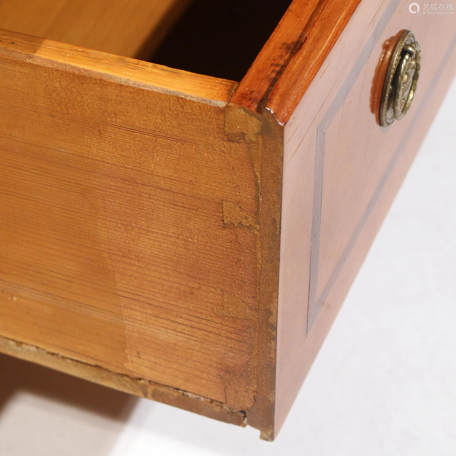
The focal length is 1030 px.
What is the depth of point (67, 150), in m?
0.461
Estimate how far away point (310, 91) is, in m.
0.422
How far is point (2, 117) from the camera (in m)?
0.463
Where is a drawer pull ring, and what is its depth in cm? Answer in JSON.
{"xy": [400, 79], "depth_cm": 52.8}
